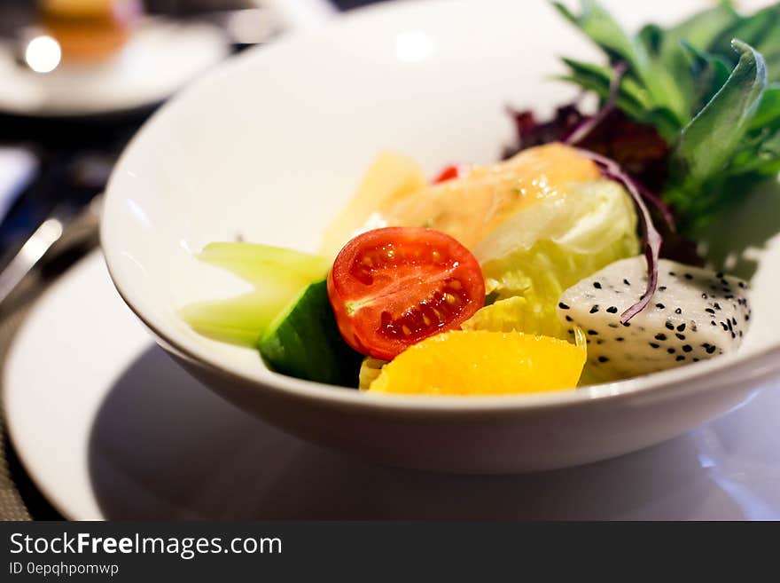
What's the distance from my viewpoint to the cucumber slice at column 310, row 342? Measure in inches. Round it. 10 inches
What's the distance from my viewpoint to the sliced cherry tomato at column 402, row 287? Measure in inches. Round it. 9 inches
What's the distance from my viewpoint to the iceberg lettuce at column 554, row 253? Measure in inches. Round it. 10 inches
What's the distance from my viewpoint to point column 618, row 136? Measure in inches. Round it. 11 inches
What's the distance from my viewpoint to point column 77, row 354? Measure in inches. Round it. 10 inches
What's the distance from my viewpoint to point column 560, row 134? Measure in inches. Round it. 12 inches
